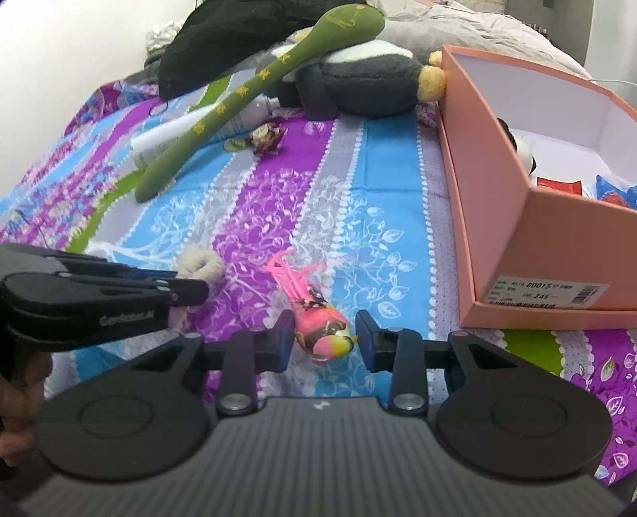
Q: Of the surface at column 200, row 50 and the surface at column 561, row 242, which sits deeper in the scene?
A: The surface at column 200, row 50
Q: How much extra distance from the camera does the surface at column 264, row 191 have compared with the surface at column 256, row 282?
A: 0.087 m
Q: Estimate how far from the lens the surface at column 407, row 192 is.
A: 0.287 m
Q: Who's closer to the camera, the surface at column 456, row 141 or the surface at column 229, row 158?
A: The surface at column 456, row 141
